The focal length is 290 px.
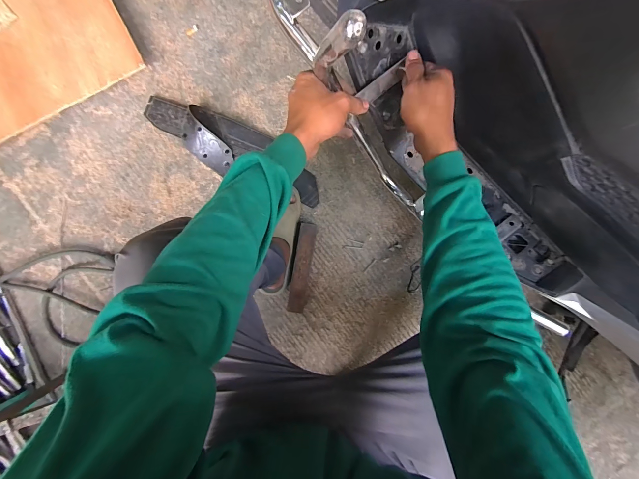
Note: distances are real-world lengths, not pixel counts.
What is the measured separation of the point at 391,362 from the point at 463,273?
0.248 m

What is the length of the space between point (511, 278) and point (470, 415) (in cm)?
15.9

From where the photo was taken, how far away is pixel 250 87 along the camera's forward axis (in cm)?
83.1

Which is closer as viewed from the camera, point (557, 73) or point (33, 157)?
point (557, 73)

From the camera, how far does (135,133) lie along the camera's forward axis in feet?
2.779

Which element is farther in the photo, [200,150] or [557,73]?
[200,150]

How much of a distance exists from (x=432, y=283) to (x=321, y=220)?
1.628ft

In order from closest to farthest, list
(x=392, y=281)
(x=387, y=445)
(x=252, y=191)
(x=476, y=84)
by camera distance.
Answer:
(x=252, y=191)
(x=476, y=84)
(x=387, y=445)
(x=392, y=281)

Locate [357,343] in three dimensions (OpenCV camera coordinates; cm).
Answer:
(10.8, 29.7, 82.5)

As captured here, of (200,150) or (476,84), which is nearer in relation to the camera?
(476,84)

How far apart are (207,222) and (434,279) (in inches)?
10.90

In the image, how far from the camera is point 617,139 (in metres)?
0.329

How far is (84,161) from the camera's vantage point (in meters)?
0.848

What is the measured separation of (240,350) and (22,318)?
0.904 metres

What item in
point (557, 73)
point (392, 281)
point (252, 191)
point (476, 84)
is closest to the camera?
point (252, 191)

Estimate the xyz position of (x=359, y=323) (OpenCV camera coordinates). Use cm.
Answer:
(11.4, 24.1, 83.4)

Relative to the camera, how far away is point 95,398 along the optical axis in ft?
0.620

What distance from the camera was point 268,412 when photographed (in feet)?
1.298

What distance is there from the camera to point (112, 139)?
2.740 ft

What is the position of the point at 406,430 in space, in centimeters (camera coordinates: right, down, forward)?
(14.6, 32.1, 48.7)

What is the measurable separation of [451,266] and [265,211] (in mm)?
232

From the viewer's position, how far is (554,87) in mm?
339

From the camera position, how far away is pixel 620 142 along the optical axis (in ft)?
1.080
